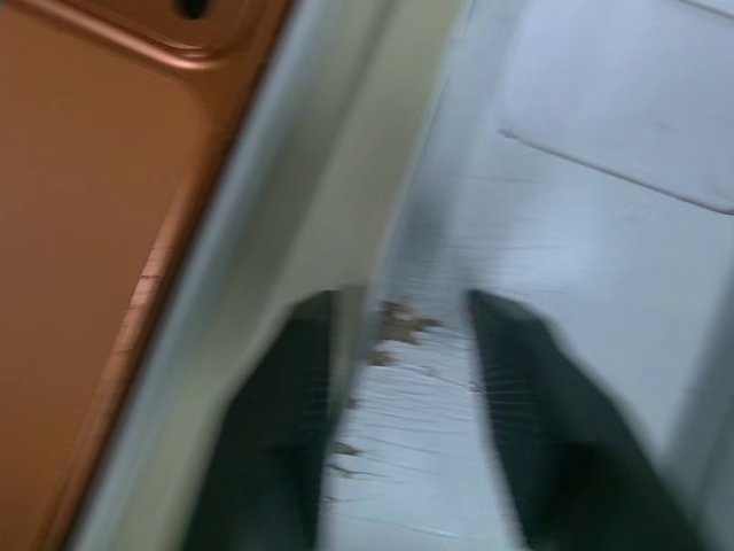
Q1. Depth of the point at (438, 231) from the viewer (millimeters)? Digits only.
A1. 102

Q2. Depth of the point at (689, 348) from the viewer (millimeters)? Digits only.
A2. 105

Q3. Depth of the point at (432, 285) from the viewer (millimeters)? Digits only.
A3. 103

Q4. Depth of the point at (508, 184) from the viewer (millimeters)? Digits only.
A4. 102

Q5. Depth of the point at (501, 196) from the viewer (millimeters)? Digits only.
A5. 102

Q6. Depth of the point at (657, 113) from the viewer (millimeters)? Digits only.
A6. 109

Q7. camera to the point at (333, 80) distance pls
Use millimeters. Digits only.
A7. 114

